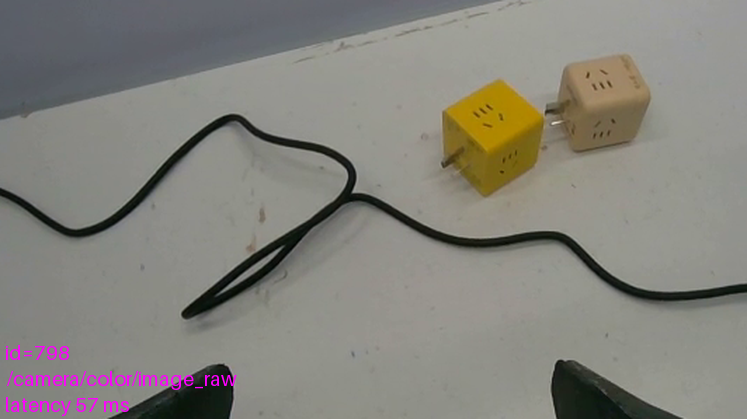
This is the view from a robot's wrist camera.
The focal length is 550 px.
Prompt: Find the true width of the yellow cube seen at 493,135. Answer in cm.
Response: 8.6

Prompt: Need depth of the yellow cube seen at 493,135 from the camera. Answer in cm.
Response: 42.3

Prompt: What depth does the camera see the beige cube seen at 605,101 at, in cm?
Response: 43.6

